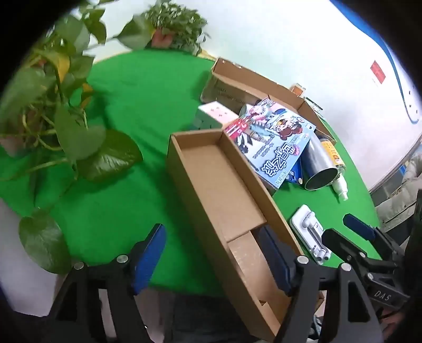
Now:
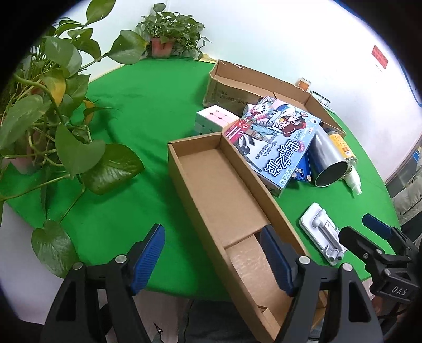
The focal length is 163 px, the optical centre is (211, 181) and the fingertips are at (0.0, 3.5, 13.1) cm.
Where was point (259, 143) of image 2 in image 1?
[257, 143]
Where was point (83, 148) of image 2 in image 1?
[83, 133]
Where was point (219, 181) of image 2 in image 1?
[219, 176]
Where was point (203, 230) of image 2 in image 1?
[205, 225]
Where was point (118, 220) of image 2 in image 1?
[113, 212]
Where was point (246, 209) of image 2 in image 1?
[244, 207]
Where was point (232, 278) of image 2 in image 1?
[233, 272]
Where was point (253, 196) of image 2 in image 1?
[250, 194]
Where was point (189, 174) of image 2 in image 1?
[190, 167]
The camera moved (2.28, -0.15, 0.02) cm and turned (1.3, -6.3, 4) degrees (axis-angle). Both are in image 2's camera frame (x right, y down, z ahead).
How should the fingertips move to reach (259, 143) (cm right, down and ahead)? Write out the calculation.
Same point in image 1: (257, 143)
Lens distortion: small
Corrected for the turn = (257, 143) rotated by (-1.3, 6.3, -4) degrees = (274, 142)
Shift in x = 274 - 259 = 15 px
Pixels from centre = 274 - 211 = 63 px
Depth = (focal length · move right - pixels from centre · move ahead) / shift = (163 · 2.28 - 63 · 0.02) / 15 = (371.64 - 1.26) / 15 = 370.38 / 15 = 24.7 cm
Right of the camera ≈ 7.7 cm
Down from the camera ≈ -6.1 cm
From the fingertips = (right, down, depth) - fingertips = (7.7, -6.1, 24.7) - (0.0, 3.5, 13.1) = (7.7, -9.6, 11.6) cm
If I closed now, would that point be between the fingertips? no
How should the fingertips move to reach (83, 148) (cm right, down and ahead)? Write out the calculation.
Same point in image 1: (83, 133)
Lens distortion: too large to triangulate
Depth ≈ 13.9 cm
Right of the camera ≈ -14.5 cm
Down from the camera ≈ -3.7 cm
From the fingertips = (right, down, depth) - fingertips = (-14.5, -3.7, 13.9) - (0.0, 3.5, 13.1) = (-14.5, -7.2, 0.8) cm
If I closed now, would that point be between the fingertips? no
